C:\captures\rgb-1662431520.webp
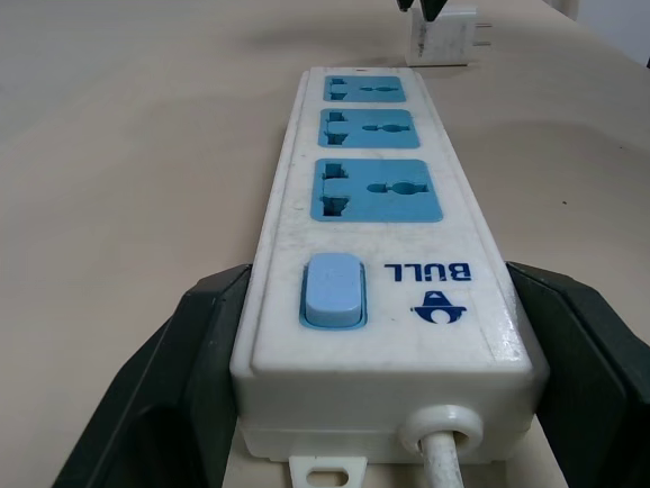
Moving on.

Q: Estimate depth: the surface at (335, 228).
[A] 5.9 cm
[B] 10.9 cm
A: B
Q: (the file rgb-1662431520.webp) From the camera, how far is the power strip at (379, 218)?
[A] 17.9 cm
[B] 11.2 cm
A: B
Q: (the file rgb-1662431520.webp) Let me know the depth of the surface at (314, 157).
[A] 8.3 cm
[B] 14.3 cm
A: B
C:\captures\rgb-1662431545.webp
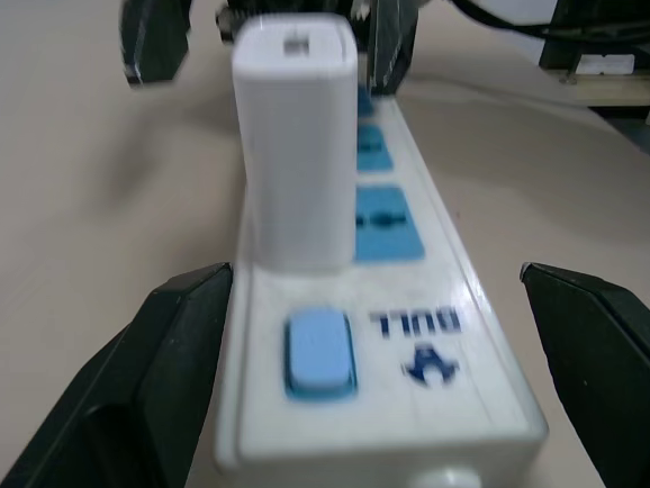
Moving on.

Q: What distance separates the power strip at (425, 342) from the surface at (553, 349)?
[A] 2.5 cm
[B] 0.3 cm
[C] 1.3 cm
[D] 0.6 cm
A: A
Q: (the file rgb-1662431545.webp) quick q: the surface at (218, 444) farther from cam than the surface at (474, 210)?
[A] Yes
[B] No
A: B
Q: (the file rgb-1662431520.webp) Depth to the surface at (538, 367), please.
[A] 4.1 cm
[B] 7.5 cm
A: B
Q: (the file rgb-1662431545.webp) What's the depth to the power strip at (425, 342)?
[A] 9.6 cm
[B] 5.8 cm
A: A
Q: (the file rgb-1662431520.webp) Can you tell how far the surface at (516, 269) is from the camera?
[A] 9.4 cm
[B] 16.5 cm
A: A
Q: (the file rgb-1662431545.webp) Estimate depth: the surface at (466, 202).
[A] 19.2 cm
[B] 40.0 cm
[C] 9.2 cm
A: A
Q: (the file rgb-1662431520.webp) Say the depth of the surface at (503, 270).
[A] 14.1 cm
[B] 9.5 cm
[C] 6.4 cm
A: B
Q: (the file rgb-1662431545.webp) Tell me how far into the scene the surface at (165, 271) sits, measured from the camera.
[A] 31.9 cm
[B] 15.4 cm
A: B
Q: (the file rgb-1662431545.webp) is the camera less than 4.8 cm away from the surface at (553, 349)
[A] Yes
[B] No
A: B
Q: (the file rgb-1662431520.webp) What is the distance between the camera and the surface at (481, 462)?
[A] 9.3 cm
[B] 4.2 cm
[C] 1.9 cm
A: A
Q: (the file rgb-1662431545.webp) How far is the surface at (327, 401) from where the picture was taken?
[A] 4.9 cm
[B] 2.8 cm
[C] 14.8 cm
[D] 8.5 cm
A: D
